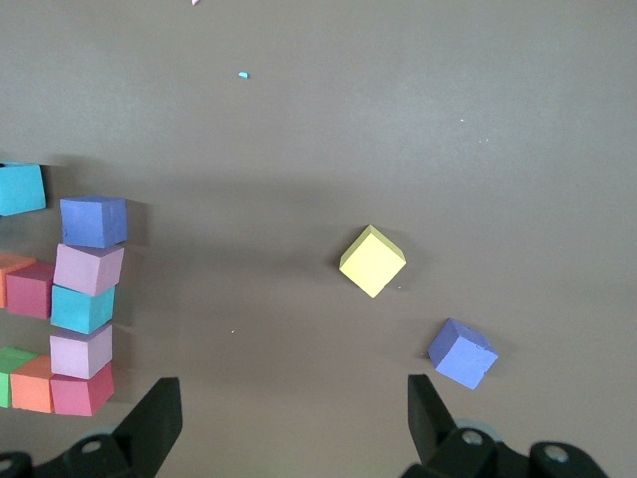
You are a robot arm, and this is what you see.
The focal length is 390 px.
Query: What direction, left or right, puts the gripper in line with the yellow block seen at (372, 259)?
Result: right
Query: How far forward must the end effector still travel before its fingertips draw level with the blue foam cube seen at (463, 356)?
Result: roughly 0.319 meters
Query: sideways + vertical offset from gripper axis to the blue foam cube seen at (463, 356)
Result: 0.199 meters right, 0.128 meters down
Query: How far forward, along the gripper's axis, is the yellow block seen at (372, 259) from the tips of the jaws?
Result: roughly 0.318 meters
